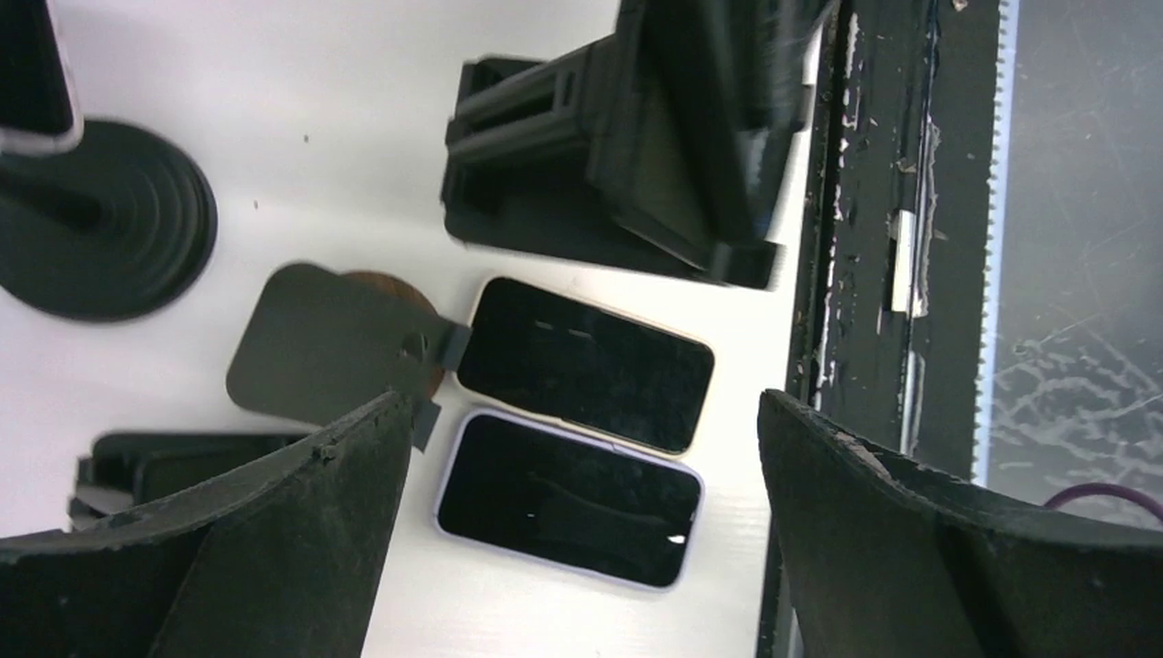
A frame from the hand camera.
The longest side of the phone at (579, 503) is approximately 5.8 inches.
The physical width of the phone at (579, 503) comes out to 2.8 inches.
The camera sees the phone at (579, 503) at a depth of 13.4 inches.
